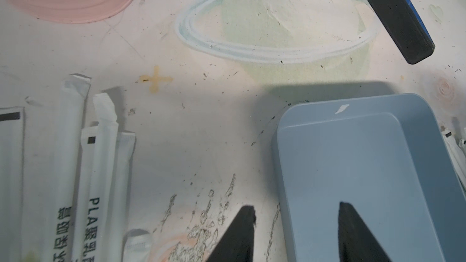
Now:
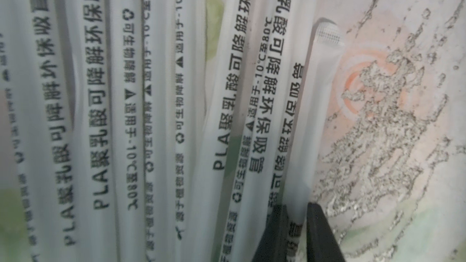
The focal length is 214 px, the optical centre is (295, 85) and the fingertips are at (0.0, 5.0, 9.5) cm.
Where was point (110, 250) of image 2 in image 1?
out of view
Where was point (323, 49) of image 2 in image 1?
[133, 256]
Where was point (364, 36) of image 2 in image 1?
[167, 228]
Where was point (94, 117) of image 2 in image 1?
out of view
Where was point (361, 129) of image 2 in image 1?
out of view
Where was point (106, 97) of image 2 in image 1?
out of view
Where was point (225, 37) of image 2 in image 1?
out of view
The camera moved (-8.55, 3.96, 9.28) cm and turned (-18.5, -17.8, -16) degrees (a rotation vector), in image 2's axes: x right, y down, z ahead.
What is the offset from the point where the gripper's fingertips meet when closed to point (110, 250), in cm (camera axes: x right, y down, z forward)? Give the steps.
In image 1: out of view, so can't triangulate
Depth ≈ 8.5 cm
Right of the camera ≈ -7.4 cm
Down from the camera ≈ 6.2 cm
From the fingertips = (right, down, depth) - fingertips = (-7.4, 6.2, 8.5) - (0.0, 5.0, 9.5) = (-7.4, 1.2, -1.0) cm
Between the fingers? no
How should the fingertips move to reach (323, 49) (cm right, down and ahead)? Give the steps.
In image 1: (133, 256)
Lens distortion: small
With the camera's turn undone = (133, 256) rotated by (18.5, 17.8, 16) degrees = (213, 120)
Disparity in x = 213 - 323 = -110 px
Pixels from centre = 213 - 295 = -82 px
Depth = (focal length * move right - pixels from centre * move ahead) / disparity = (214 * (-8.55) - (-82) * 9.28) / (-110) = (-1829.7 - (-760.96)) / (-110) = -1068.74 / (-110) = 9.7 cm
Right of the camera = (x - centre x) * depth / focal length = (323 - 295) * 9.7 / 214 = 1.3 cm
Down from the camera = (y - centre y) * depth / focal length = (49 - 85) * 9.7 / 214 = -1.6 cm
From the fingertips = (right, down, depth) - fingertips = (1.3, -1.6, 9.7) - (0.0, 5.0, 9.5) = (1.3, -6.6, 0.2) cm
Between the fingers? no
